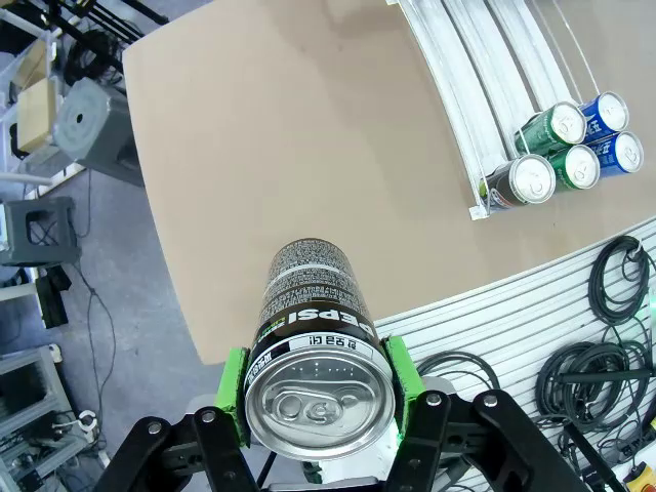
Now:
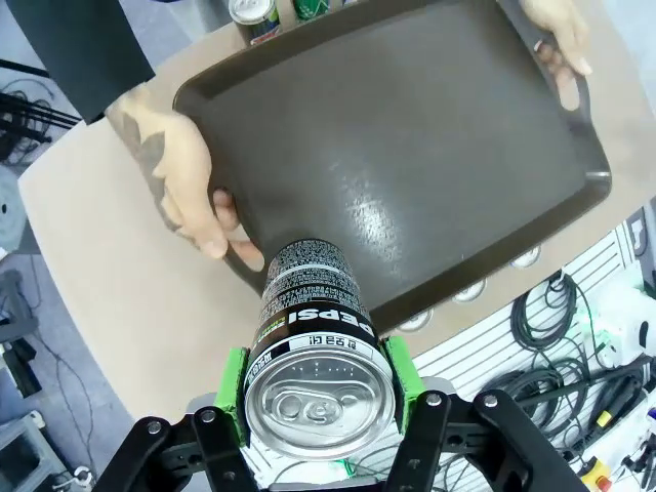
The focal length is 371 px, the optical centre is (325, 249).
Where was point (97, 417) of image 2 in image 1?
[119, 361]
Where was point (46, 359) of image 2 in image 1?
[80, 292]
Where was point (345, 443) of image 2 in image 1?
moved
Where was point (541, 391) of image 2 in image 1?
[608, 369]
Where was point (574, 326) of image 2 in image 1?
[644, 308]
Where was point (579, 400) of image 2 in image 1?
[639, 394]
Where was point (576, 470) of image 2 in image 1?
[619, 474]
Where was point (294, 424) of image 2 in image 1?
moved
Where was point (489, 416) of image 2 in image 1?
on the gripper
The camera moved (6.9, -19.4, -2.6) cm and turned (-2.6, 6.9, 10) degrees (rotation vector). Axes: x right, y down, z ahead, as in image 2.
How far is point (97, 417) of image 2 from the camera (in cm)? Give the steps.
Match in image 1: (119, 361)
Lens distortion: too large to triangulate
Estimated depth ≈ 152.8 cm
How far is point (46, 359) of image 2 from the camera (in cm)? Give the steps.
Match in image 1: (80, 292)
Lens distortion: too large to triangulate
Estimated depth ≈ 149.8 cm
